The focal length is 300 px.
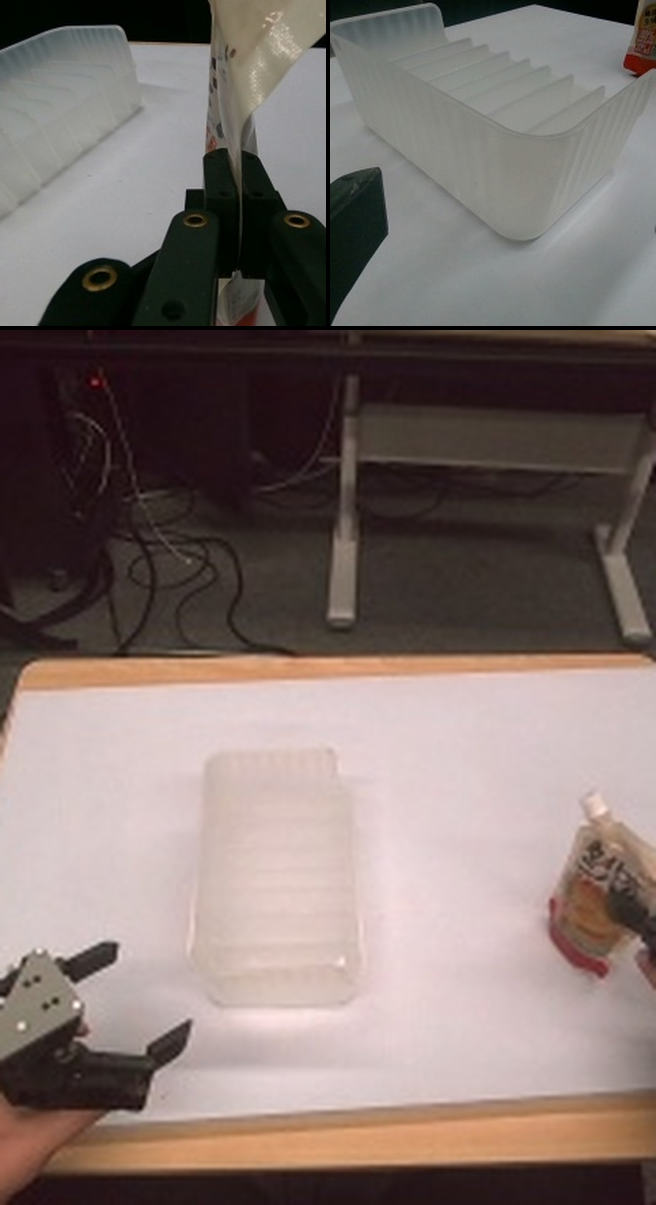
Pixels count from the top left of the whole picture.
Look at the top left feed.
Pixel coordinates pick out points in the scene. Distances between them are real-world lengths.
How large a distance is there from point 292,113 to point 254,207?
240mm

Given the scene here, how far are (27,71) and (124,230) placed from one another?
261 mm

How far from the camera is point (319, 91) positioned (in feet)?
0.978

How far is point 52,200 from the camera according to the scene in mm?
276

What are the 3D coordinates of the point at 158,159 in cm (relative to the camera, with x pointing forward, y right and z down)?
(28.2, -0.3, -0.3)

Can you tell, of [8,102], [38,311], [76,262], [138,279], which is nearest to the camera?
[138,279]

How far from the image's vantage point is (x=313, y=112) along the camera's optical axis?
0.902 ft

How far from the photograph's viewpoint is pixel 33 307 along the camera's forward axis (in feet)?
0.646

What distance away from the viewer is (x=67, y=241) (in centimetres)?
23.3

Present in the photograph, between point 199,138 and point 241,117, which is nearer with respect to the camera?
point 241,117

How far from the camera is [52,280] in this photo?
20.9 cm

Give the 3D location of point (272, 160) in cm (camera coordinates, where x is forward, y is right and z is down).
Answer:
(23.8, 9.2, -0.2)

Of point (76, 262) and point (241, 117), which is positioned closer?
point (241, 117)

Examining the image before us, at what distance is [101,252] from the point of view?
0.708 ft

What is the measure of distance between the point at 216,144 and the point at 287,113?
0.650 feet

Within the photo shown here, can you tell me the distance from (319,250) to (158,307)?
0.034 meters

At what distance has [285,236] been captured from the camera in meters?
0.062

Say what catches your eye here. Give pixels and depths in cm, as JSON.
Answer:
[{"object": "thin pouch", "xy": [258, 61], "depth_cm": 8.0}, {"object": "bin", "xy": [18, 116], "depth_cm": 27.4}]
